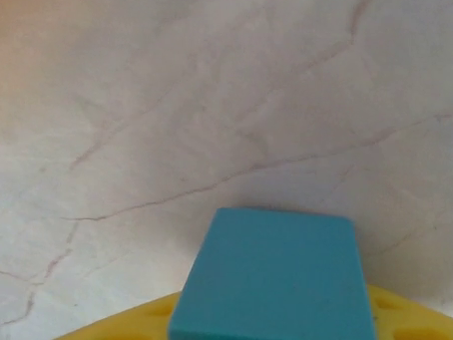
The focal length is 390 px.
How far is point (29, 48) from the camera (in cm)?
9.7
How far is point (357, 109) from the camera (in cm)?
8.2
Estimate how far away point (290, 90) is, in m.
0.084
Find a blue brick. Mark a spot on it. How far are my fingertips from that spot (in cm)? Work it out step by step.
Where the fingertips would meet: at (269, 309), depth ≈ 9.3 cm
Blue brick: at (272, 324), depth ≈ 6.4 cm
Ahead = object depth - fingertip depth = 6.4 - 9.3 = -2.9 cm
Right of the fingertips ≈ 0.0 cm
Down from the fingertips ≈ -0.9 cm
Straight-line distance = √(ahead² + right² + down²) = √((-2.9)² + 0.0² + (-0.9)²) = 3.0 cm
